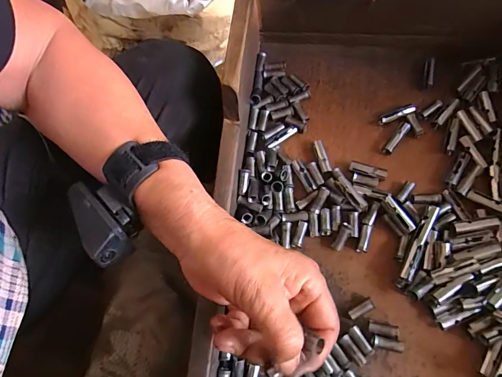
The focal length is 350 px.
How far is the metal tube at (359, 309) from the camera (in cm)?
31.0
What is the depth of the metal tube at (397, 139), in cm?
36.5
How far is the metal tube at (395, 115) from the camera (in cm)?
37.3
